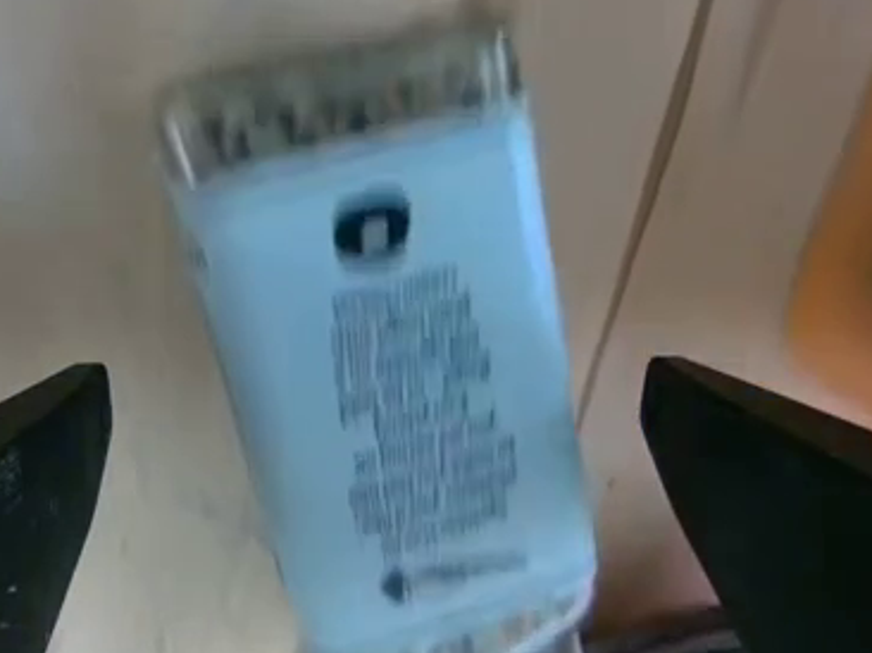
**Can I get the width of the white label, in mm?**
Around 41 mm, I'd say.

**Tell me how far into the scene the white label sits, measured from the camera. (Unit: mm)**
Roughly 92 mm from the viewpoint.

